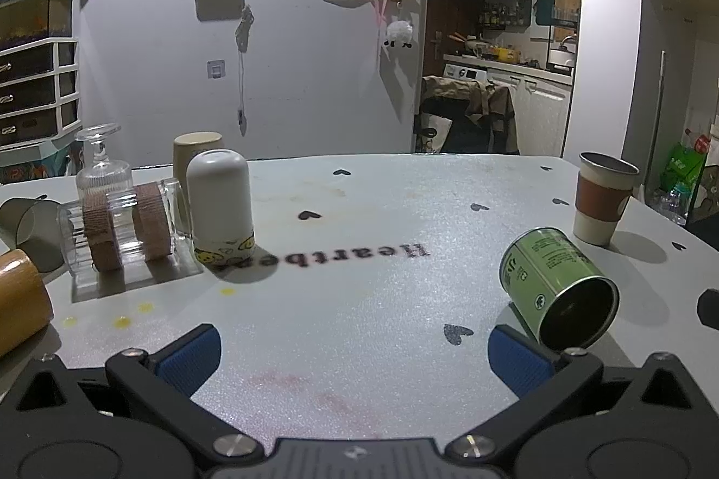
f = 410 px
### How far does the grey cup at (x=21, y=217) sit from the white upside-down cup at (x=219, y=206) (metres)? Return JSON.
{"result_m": 0.212}

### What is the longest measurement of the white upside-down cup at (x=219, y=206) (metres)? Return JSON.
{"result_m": 0.112}

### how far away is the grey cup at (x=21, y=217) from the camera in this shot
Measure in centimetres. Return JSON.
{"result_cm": 30.0}

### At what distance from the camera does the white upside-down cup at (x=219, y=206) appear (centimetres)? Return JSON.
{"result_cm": 36.0}

